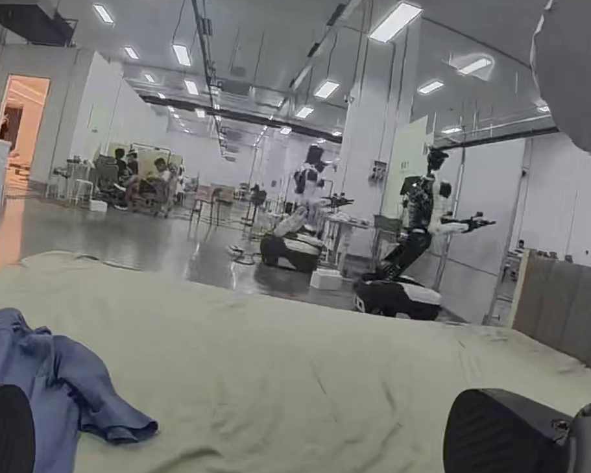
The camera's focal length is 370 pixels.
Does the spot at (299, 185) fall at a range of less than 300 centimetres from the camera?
no
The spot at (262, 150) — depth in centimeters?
I'd say 814 centimetres.
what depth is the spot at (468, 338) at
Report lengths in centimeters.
Approximately 128 centimetres.
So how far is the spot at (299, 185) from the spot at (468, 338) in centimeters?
approx 338 centimetres
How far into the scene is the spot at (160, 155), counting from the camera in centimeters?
698 centimetres, roughly.
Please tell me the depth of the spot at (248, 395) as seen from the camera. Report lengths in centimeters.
The camera is 60 centimetres from the spot at (248, 395).
